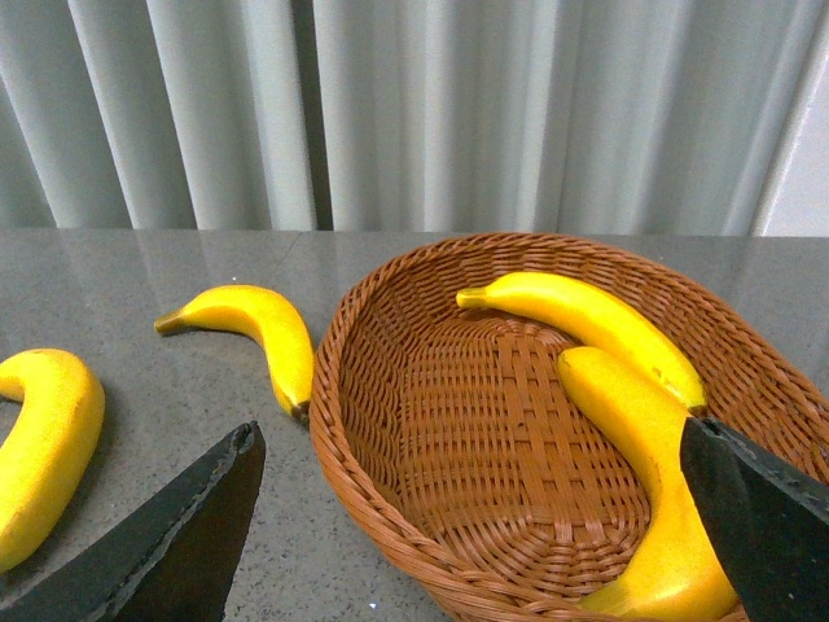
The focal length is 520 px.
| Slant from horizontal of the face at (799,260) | 0 degrees |
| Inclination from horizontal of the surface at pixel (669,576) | 17 degrees |
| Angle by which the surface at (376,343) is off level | 63 degrees |
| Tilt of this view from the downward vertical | 61 degrees |
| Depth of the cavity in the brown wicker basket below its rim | 0.058 m |
